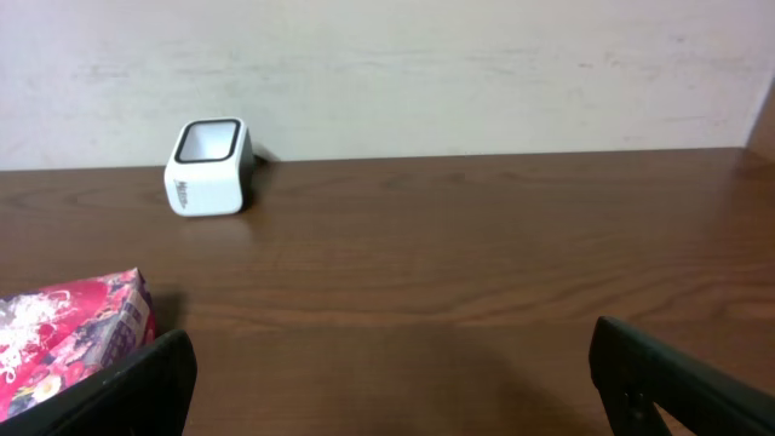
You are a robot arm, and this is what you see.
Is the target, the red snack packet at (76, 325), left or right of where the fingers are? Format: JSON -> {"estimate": "left"}
